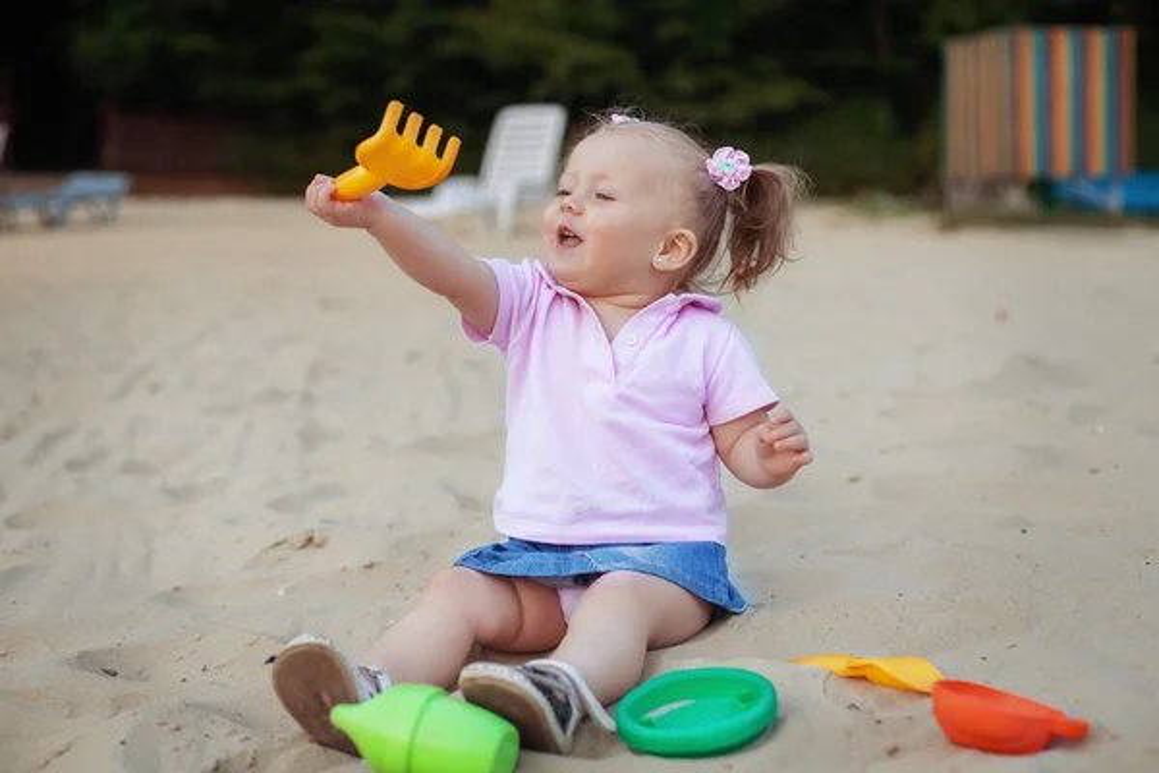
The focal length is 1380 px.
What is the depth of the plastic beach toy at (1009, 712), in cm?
151.7
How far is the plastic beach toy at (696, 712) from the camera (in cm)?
165.9
